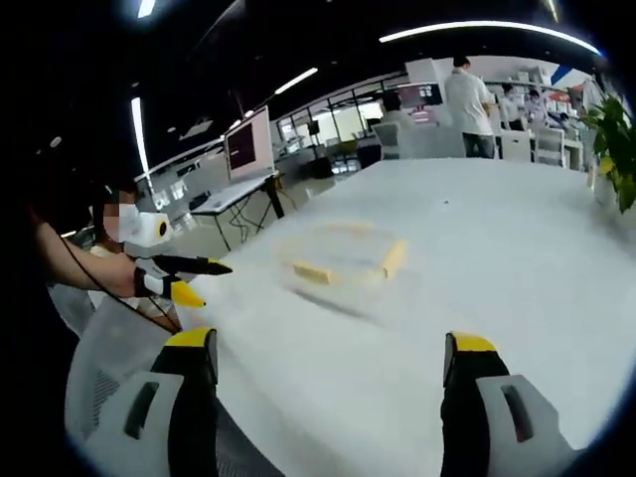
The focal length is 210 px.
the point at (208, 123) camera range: 399 cm.
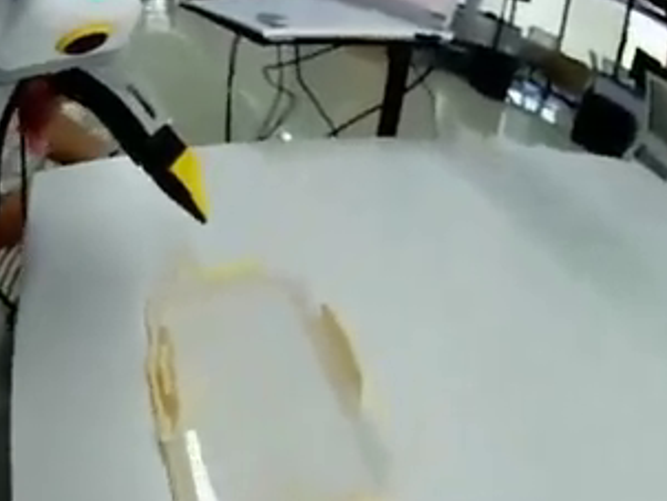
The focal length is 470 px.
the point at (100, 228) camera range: 35 cm.
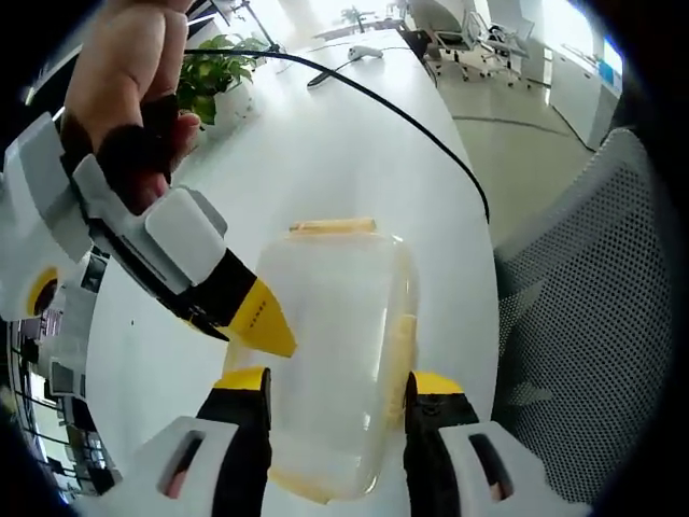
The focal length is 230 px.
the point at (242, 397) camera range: 7 cm.
